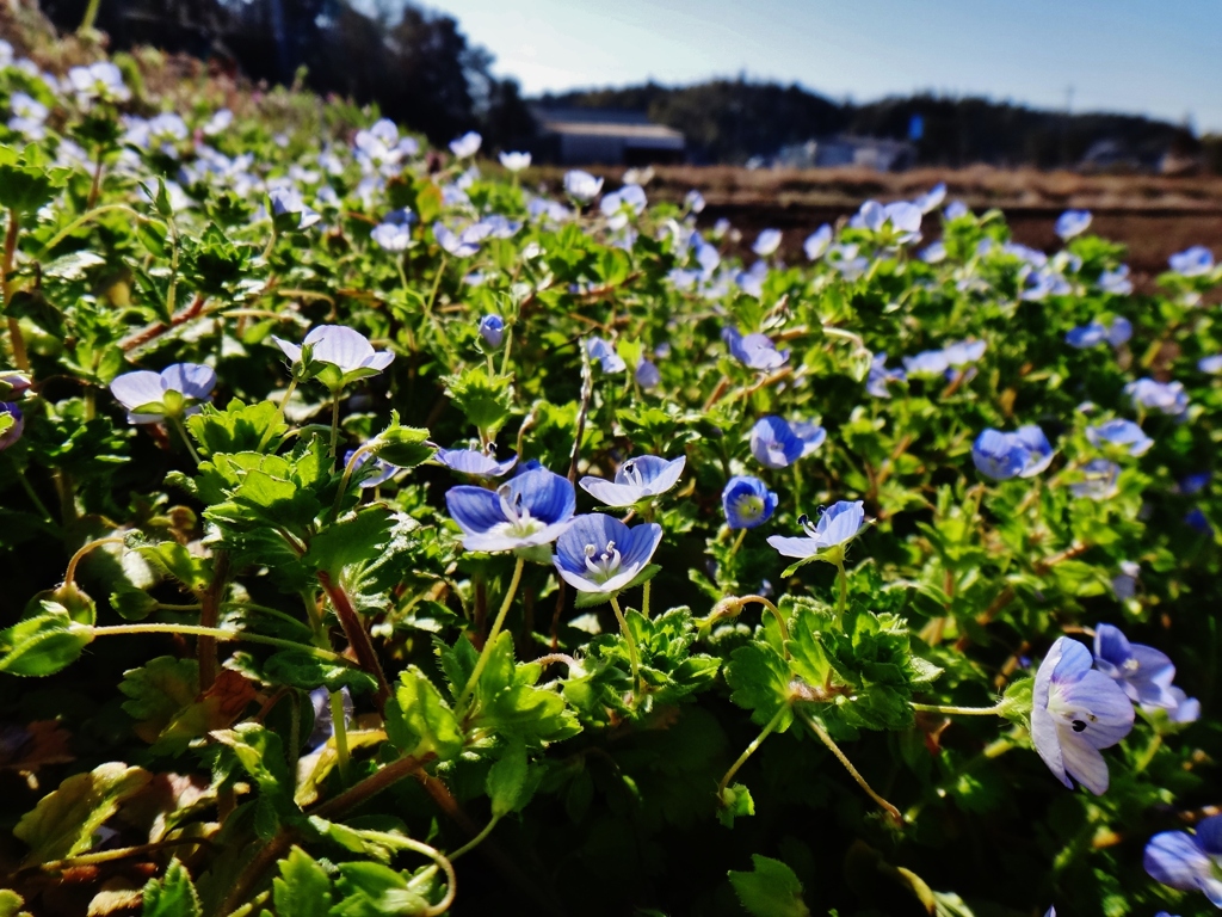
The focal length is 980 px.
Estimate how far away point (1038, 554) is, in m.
0.10
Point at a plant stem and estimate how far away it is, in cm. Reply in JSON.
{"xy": [218, 635], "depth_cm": 6.0}
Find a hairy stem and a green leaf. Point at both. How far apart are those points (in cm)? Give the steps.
Hairy stem: at (491, 641), depth ≈ 5.7 cm
Green leaf: at (78, 811), depth ≈ 6.6 cm
Difference across the image ≈ 3.2 cm
Depth difference = 6.6 - 5.7 = 0.9 cm
Distance = √(difference across the image² + depth difference²) = √(3.2² + 0.9²) = 3.3 cm
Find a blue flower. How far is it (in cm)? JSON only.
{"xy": [1077, 715], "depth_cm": 6.7}
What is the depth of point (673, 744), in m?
0.08
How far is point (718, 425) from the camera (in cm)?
9.1
